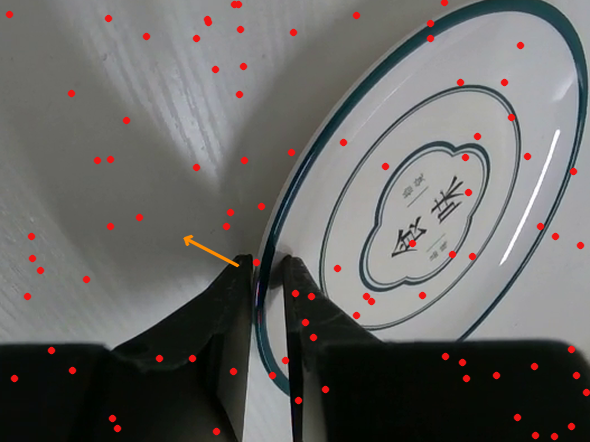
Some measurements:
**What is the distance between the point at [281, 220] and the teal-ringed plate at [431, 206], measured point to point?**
It comes to 3.0 inches.

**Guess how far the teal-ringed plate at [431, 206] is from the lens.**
Estimated at 7.3 inches.

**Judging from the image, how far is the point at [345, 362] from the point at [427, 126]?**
Around 5.6 inches, point to point.

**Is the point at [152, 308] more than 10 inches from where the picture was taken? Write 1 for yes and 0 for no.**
0

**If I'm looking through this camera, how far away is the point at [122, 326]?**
Depth: 5.3 inches.

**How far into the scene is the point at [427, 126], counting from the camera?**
Approximately 6.3 inches.

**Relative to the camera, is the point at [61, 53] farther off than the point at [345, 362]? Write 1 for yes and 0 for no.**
1

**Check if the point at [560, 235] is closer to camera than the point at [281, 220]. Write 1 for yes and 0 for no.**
0

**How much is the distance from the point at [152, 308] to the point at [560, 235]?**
Roughly 10.7 inches in a straight line.

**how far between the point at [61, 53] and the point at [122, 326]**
Best guess: 3.2 inches.

